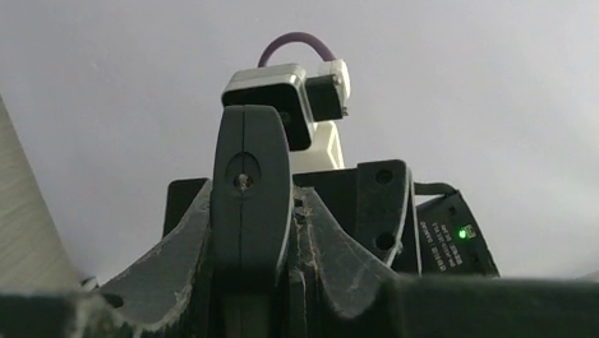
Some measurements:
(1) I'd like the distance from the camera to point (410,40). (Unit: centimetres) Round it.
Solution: Roughly 84 centimetres.
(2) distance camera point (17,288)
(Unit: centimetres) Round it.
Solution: It's about 64 centimetres away.
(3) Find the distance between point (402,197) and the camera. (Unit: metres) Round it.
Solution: I'd estimate 0.24 metres.
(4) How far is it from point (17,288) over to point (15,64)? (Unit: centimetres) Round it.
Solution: Close to 34 centimetres.
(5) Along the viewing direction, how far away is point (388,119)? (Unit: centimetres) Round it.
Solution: Point (388,119) sits about 86 centimetres away.
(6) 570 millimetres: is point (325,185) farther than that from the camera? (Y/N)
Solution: N.
